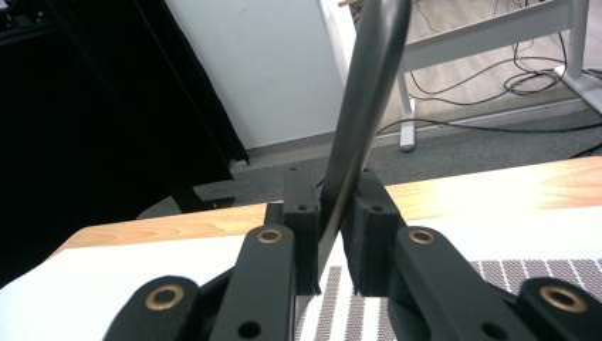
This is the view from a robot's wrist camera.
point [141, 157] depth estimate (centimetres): 148.0
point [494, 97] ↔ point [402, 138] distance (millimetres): 542
